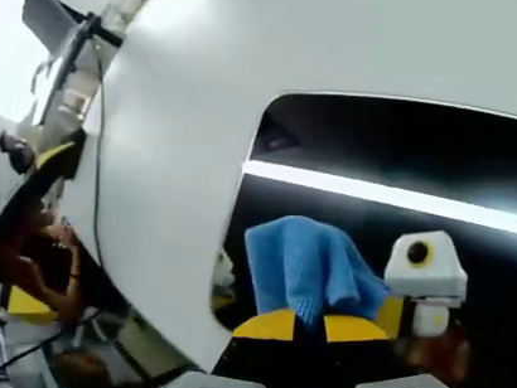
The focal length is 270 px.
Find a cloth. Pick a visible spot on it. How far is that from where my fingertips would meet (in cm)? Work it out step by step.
Where the fingertips would meet: pixel (319, 299), depth ≈ 12.8 cm
Cloth: pixel (309, 270), depth ≈ 10.7 cm
Forward = object depth - fingertip depth = 10.7 - 12.8 = -2.1 cm
Right of the fingertips ≈ -0.6 cm
Down from the fingertips ≈ -2.3 cm
Total distance = sqrt(forward^2 + right^2 + down^2) = sqrt((-2.1)^2 + (-0.6)^2 + (-2.3)^2) = 3.2 cm
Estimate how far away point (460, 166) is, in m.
0.115
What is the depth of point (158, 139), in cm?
23.8
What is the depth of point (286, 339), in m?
0.079
